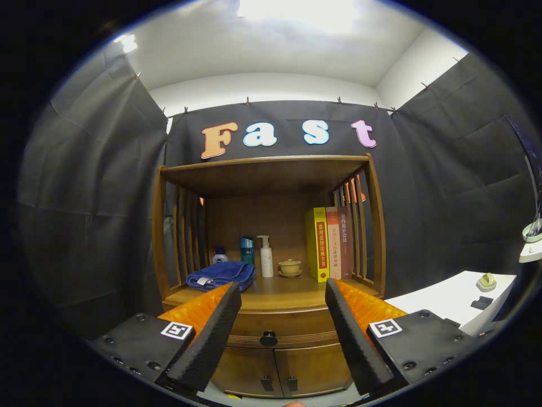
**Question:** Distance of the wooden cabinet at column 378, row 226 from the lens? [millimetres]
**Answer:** 401 millimetres.

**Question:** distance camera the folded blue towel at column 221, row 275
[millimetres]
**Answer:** 516 millimetres.

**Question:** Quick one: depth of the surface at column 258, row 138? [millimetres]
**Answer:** 1522 millimetres.

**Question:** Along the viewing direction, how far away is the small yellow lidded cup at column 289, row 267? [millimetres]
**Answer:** 650 millimetres.

